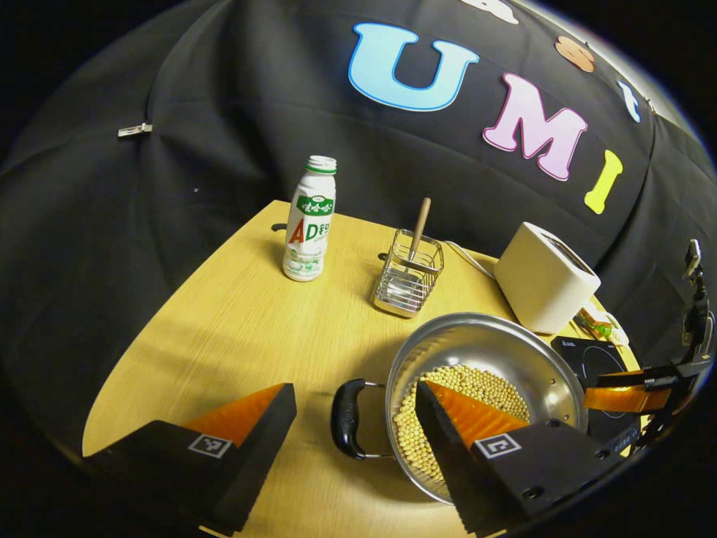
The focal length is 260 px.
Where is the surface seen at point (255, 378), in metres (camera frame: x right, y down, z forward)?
(-0.105, 0.125, 0.221)

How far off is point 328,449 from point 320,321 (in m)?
0.18

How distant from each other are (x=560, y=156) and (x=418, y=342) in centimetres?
80.9

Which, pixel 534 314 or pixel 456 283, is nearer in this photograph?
pixel 534 314

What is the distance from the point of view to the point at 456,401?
11.7 centimetres

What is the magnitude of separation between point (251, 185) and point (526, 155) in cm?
79.3

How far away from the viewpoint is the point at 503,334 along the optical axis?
0.28 metres

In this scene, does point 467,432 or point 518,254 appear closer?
point 467,432

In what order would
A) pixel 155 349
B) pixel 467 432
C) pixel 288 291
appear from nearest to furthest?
pixel 467 432
pixel 155 349
pixel 288 291

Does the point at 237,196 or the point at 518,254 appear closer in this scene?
the point at 518,254

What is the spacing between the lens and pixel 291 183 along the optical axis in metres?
0.64

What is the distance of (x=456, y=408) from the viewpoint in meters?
0.11

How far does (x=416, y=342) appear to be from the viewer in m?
0.24

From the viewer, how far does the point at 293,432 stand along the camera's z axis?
183mm

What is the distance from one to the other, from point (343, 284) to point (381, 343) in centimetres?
12.4

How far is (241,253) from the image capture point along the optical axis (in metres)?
0.38

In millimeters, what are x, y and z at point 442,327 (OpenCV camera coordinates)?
(93, 73, 267)

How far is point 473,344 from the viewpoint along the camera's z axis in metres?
0.29

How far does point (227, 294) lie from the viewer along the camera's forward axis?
0.996 ft

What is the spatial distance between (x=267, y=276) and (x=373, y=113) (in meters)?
0.51

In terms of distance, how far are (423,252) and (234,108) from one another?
64.5 cm

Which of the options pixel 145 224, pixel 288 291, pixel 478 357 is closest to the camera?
pixel 478 357

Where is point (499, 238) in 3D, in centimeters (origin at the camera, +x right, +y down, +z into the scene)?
(46.5, -11.4, 74.9)
